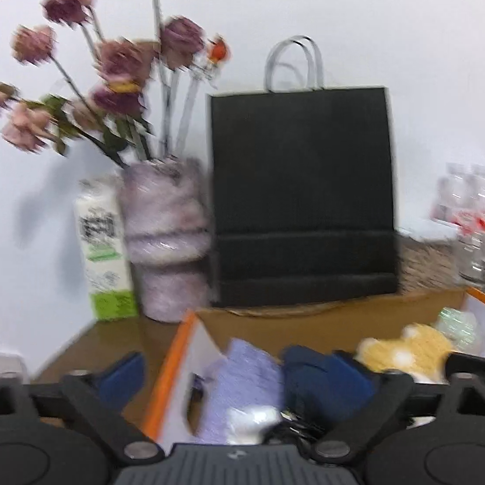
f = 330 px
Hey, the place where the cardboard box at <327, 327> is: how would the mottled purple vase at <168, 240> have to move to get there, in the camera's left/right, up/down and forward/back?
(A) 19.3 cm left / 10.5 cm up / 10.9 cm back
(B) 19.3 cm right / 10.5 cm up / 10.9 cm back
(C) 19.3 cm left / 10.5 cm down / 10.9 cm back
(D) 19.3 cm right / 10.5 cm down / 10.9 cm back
D
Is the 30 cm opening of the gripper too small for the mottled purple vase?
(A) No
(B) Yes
A
